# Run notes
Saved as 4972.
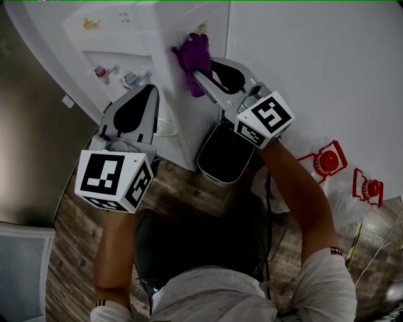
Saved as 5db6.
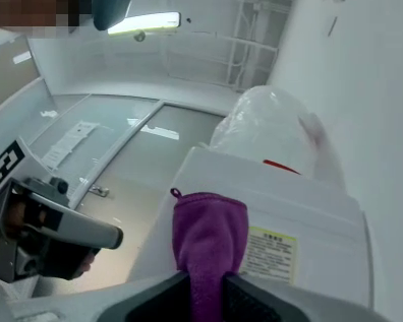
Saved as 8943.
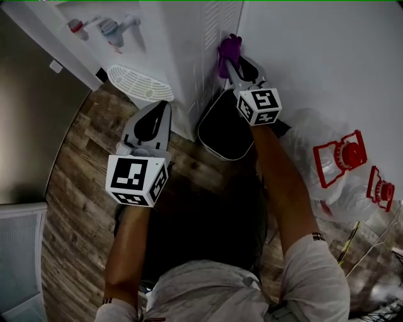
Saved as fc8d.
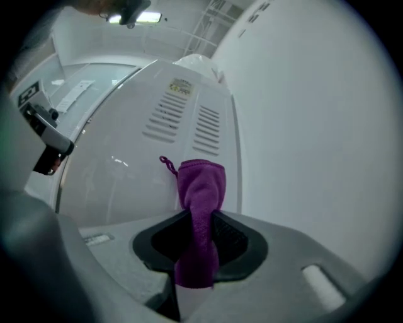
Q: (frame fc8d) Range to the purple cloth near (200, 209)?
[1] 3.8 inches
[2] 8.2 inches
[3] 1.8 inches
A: 1
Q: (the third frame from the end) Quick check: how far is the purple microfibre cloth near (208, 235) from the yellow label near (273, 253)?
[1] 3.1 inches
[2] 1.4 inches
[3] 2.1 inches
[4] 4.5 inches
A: 1
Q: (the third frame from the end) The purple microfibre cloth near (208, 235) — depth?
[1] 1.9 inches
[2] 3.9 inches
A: 2
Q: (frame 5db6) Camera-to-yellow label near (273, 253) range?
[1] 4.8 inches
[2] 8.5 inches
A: 1
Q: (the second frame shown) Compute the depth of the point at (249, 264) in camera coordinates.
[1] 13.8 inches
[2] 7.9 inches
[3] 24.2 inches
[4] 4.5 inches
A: 4
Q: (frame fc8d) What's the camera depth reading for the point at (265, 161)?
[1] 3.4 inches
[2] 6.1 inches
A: 2
